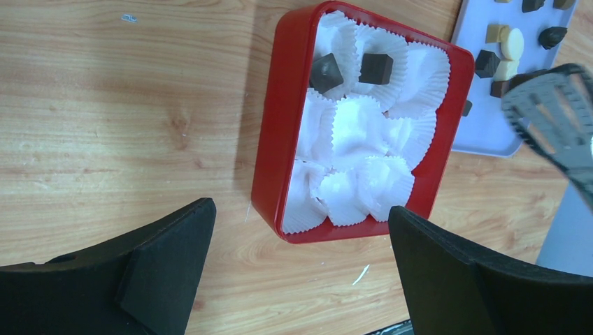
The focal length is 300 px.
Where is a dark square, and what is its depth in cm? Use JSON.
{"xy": [377, 62], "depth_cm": 27.0}
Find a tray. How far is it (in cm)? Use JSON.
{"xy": [487, 137], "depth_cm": 42.9}
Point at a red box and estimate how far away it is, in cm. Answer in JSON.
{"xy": [299, 21], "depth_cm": 20.8}
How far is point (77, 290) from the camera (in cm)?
6.0
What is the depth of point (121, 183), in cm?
22.3
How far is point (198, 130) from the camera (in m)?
0.238
